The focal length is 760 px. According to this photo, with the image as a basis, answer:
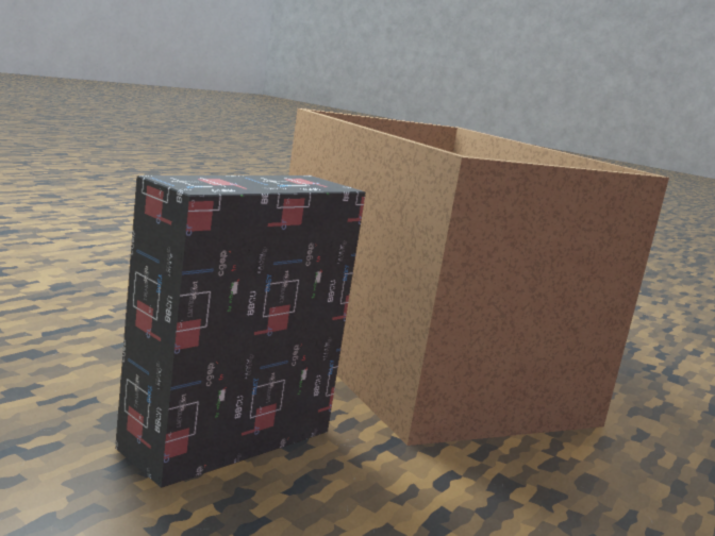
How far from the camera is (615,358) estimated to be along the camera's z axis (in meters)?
0.650

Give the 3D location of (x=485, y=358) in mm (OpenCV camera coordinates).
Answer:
(98, 70, 585)

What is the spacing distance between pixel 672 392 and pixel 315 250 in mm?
461

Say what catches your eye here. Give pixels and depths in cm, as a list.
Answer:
- box (232,317): 47.0 cm

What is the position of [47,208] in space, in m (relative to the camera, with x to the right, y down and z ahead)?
(-0.465, -0.089, 1.120)

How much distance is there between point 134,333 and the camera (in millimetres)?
473

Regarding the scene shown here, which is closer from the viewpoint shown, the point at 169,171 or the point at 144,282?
the point at 144,282

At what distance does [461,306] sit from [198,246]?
8.38 inches

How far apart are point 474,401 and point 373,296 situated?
0.116m

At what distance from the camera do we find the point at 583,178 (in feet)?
1.887

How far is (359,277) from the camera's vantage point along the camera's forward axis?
650mm

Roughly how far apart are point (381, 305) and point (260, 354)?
0.146 metres

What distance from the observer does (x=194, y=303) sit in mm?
445

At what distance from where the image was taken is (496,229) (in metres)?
0.553

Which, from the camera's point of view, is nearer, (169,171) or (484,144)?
(484,144)

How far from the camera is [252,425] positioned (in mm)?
512

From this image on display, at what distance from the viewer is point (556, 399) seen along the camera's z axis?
634 millimetres

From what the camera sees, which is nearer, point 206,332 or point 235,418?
point 206,332
